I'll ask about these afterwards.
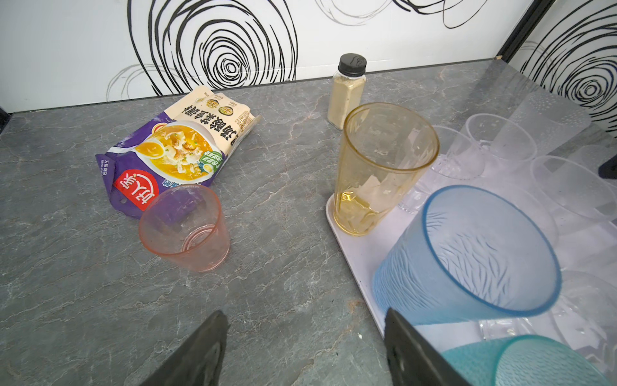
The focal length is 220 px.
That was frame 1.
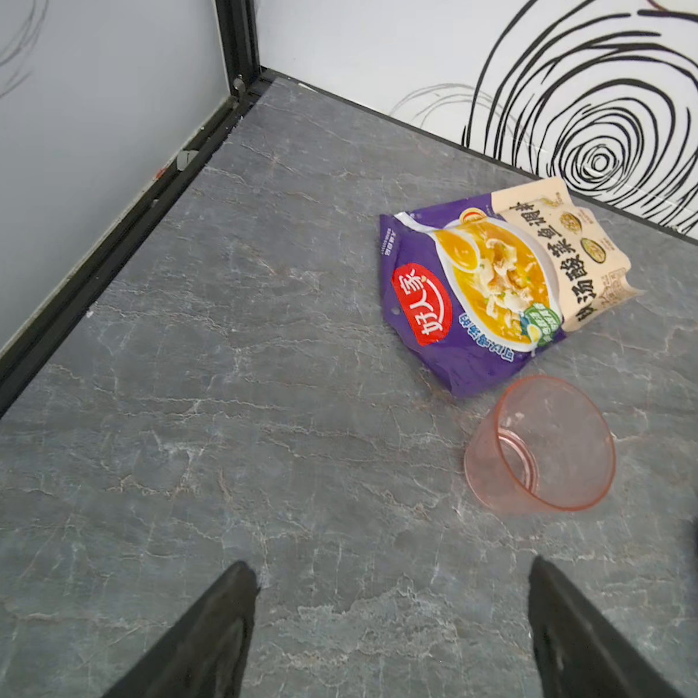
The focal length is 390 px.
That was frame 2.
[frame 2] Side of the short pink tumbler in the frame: right.
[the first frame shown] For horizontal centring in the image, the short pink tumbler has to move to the right.
